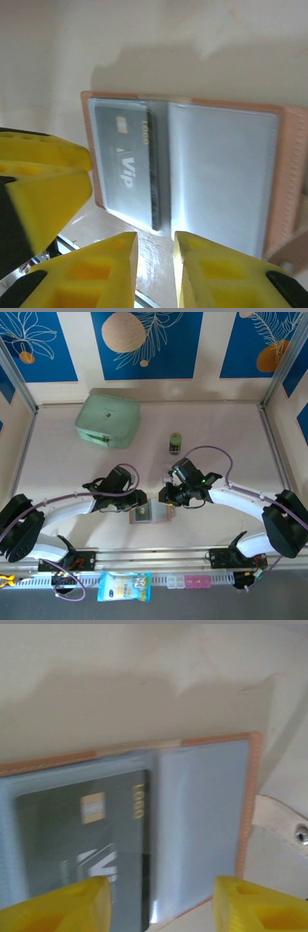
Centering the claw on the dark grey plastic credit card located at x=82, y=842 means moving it 3.0 cm to the left and 0.4 cm up.
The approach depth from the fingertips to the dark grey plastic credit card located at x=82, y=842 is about 2.0 cm.
